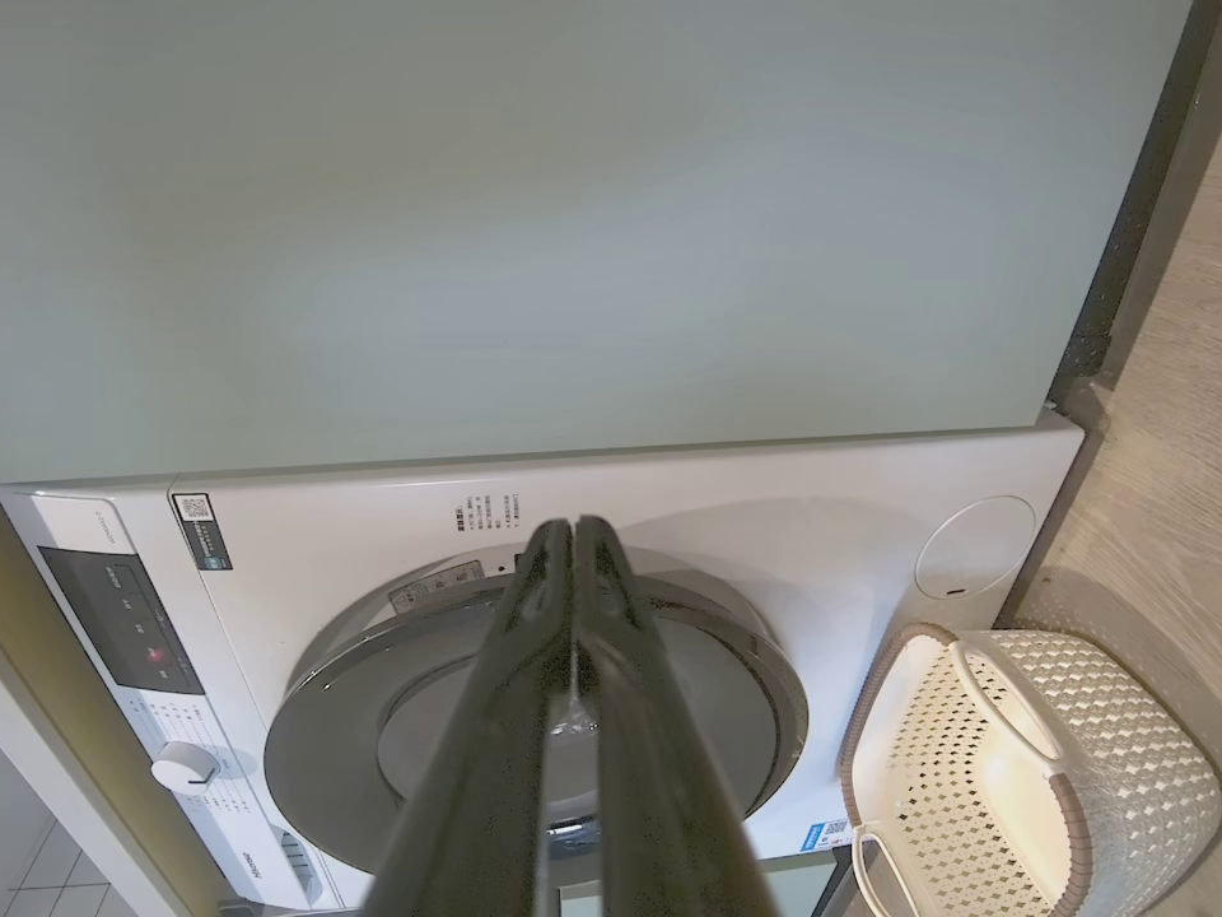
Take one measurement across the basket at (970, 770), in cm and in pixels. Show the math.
Physical size ≈ 31.0 cm
Opposite edges: (839, 770), (1212, 770)
Size in pixels = 1212 - 839 = 373 px
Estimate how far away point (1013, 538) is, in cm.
51.6
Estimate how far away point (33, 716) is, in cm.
45.8
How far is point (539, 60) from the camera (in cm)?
31.1
